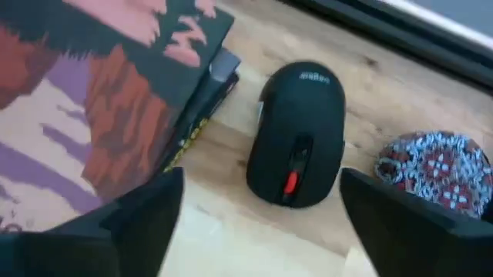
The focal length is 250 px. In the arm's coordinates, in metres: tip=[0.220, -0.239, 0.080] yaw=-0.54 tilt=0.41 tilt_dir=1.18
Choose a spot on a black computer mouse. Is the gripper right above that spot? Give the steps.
Black computer mouse: pixel (295, 158)
Spot straight below the gripper: (267, 170)
Gap right in the picture ≈ 0.018 m
Gap up in the picture ≈ 0.007 m
Picture right, in the arm's axes = (cos(yaw), sin(yaw)) = (cos(-0.54), sin(-0.54)) = (0.858, -0.514)
Picture up, in the arm's axes = (-sin(yaw), cos(yaw)) = (0.514, 0.858)
Move = gap right × picture right + gap up × picture up = 0.018 × (0.858, -0.514) + 0.007 × (0.514, 0.858) = (0.019, -0.003) m
Goal = tip + move = (0.220, -0.239) + (0.019, -0.003) = (0.239, -0.242) m
Length of the move = √(0.019² + (-0.003)²) = 0.019 m
Lined up (within 0.02 m)? 0.019 < 0.02, so yes
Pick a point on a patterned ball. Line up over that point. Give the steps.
Patterned ball: pixel (432, 162)
Spot straight below the gripper: (267, 170)
Gap right in the picture ≈ 0.101 m
Gap up in the picture ≈ 0.005 m
Picture right, in the arm's axes = (cos(yaw), sin(yaw)) = (cos(-0.54), sin(-0.54)) = (0.858, -0.514)
Picture up, in the arm's axes = (-sin(yaw), cos(yaw)) = (0.514, 0.858)
Move = gap right × picture right + gap up × picture up = 0.101 × (0.858, -0.514) + 0.005 × (0.514, 0.858) = (0.089, -0.048) m
Goal = tip + move = (0.220, -0.239) + (0.089, -0.048) = (0.309, -0.287) m
Length of the move = √(0.089² + (-0.048)²) = 0.101 m
Lined up already (within 0.02 m)? 0.101 ≥ 0.02, so no
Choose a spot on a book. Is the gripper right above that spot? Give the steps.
Book: pixel (106, 58)
Spot straight below the gripper: (267, 170)
Gap right in the picture ≈ -0.103 m
Gap up in the picture ≈ 0.071 m
Picture right, in the arm's axes = (cos(yaw), sin(yaw)) = (cos(-0.54), sin(-0.54)) = (0.858, -0.514)
Picture up, in the arm's axes = (-sin(yaw), cos(yaw)) = (0.514, 0.858)
Move = gap right × picture right + gap up × picture up = -0.103 × (0.858, -0.514) + 0.071 × (0.514, 0.858) = (-0.052, 0.114) m
Goal = tip + move = (0.220, -0.239) + (-0.052, 0.114) = (0.168, -0.125) m
Length of the move = √((-0.052)² + 0.114²) = 0.125 m
Lined up (within 0.02 m)? 0.125 ≥ 0.02, so no
